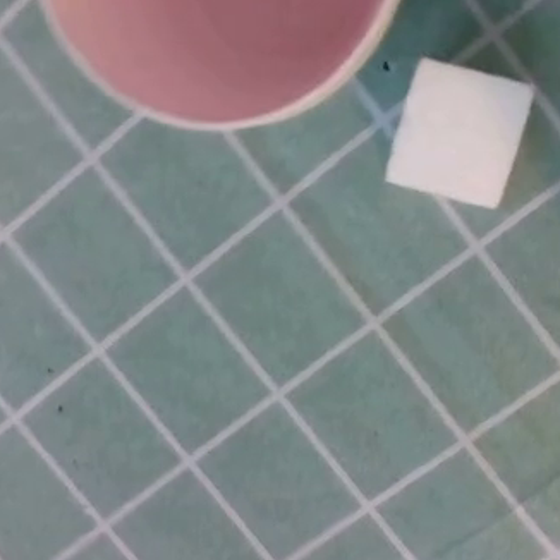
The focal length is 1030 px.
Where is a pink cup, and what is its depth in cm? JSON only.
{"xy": [215, 30], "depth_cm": 29.0}
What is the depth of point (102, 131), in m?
0.315
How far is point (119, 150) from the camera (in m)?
0.315
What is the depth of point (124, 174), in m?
0.316
